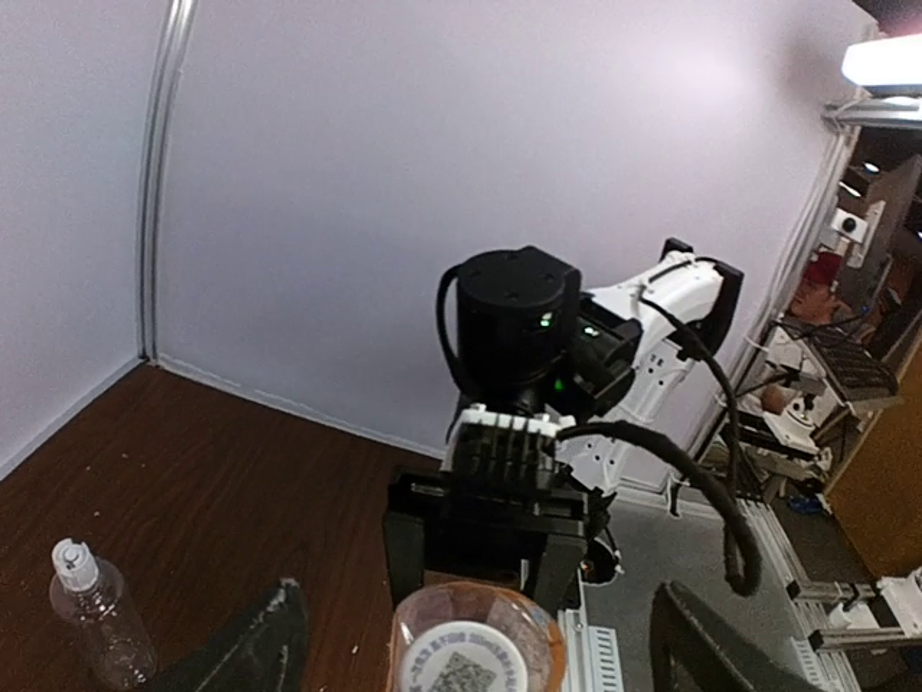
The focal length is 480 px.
If this photo were flipped top-to-bottom, which side of the white cap at x=75, y=562 would the whitish bottle cap at x=458, y=655 be on: right or left?
right

Does nudging the whitish bottle cap at x=458, y=655 on its right side, as the camera sees it, move it closer or farther, relative to the white cap at x=75, y=562?
closer

Switching sharp focus from the whitish bottle cap at x=458, y=655 to the white cap at x=75, y=562, should the focus distance move farther or nearer?
farther

